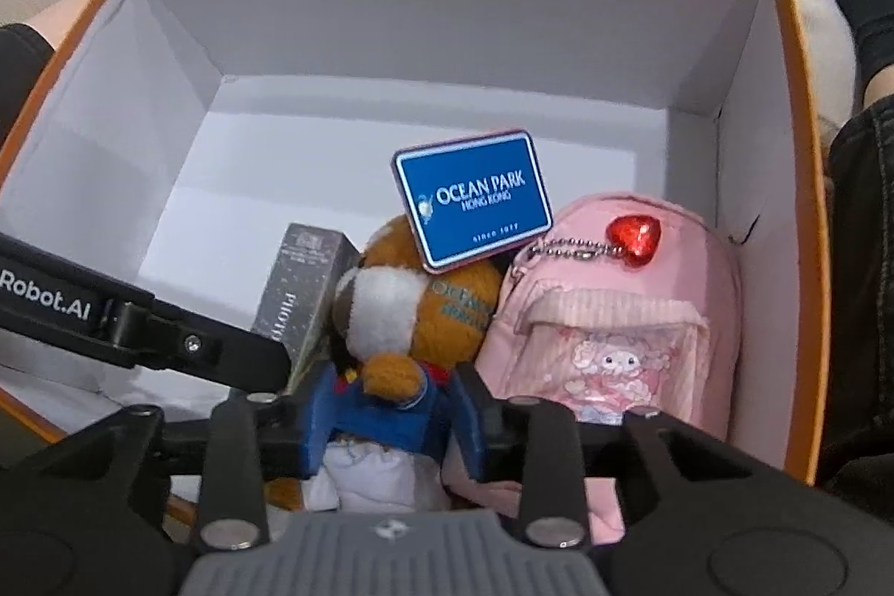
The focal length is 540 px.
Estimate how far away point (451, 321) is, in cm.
15.4
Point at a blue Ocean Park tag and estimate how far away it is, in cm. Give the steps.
Pixel: (473, 200)
Opposite edges: (457, 139), (491, 256)
Apparent size = sqrt((491 - 457)**2 + (256 - 139)**2) = 122 px
Real size ~ 3.7 cm
Distance = focal length * real size / apparent size = 540 * 3.7 / 122 = 16.4 cm
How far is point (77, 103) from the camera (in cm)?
21.8
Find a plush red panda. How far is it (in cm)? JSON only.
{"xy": [404, 328], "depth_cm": 15.4}
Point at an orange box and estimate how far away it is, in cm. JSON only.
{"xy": [803, 158], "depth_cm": 10.5}
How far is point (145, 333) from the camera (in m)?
0.13
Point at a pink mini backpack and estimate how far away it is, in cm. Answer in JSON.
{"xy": [611, 328], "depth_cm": 14.2}
